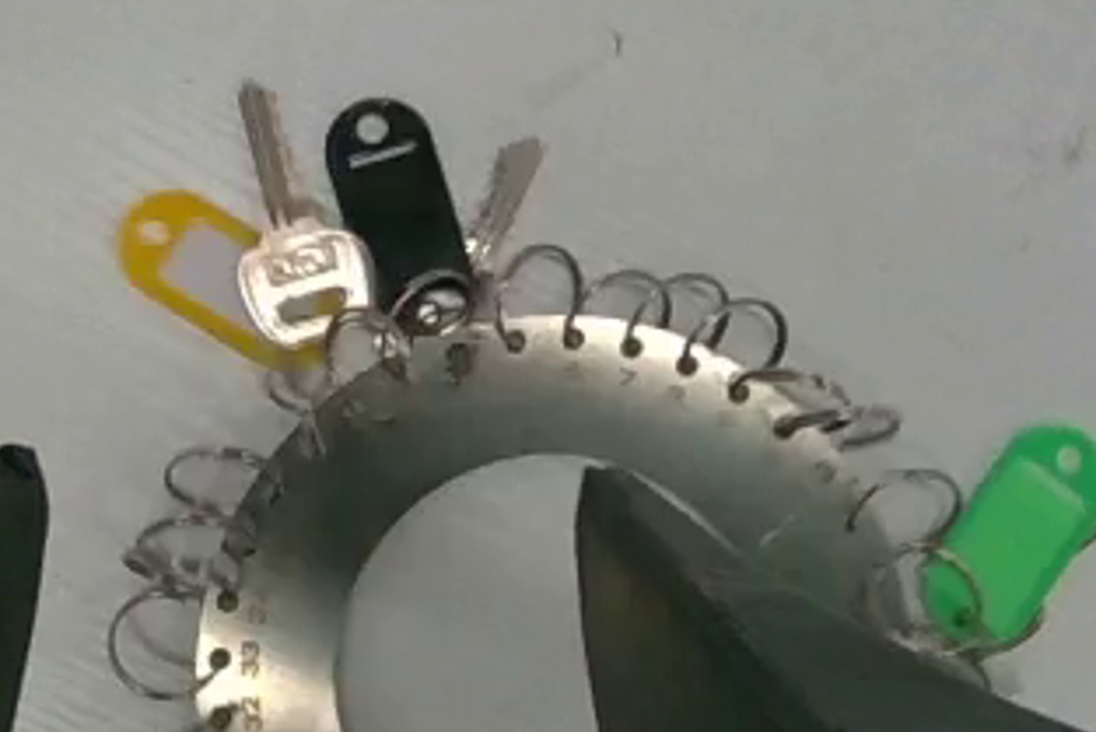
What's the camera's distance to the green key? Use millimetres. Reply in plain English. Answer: I'd say 274 mm.
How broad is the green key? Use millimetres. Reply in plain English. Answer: About 24 mm, judging by the image.
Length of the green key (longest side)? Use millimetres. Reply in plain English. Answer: Approximately 48 mm.
